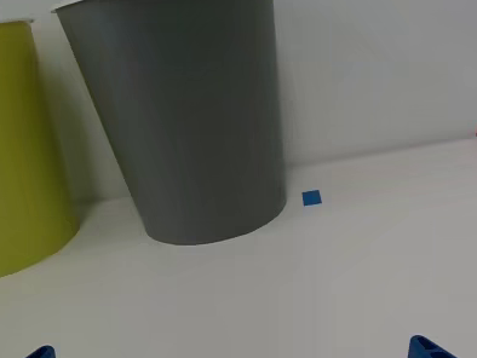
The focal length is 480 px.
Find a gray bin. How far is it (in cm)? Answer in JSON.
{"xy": [187, 93], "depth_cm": 39.1}
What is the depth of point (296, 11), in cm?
53.3
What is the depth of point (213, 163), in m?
0.423
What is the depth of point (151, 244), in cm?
48.0
